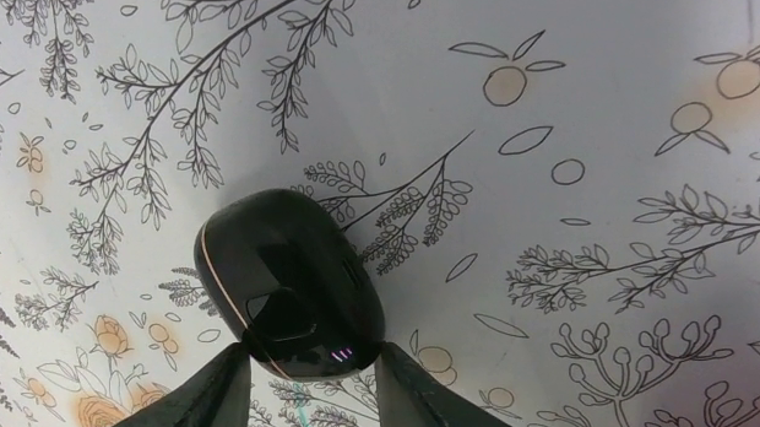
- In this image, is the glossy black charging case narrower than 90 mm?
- Yep.
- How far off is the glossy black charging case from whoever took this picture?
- Approximately 129 mm.
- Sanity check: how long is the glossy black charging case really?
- Approximately 53 mm.
